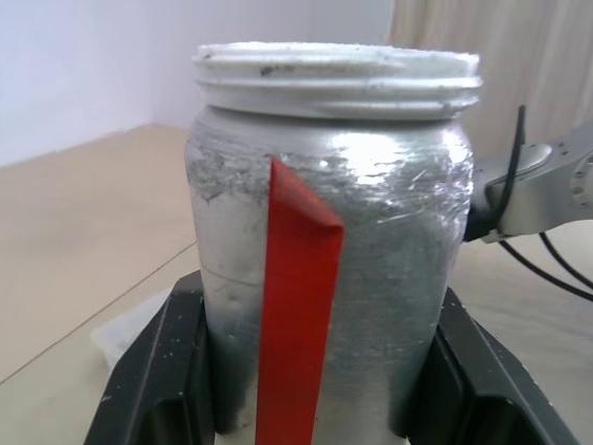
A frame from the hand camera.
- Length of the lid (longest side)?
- 4.1 centimetres
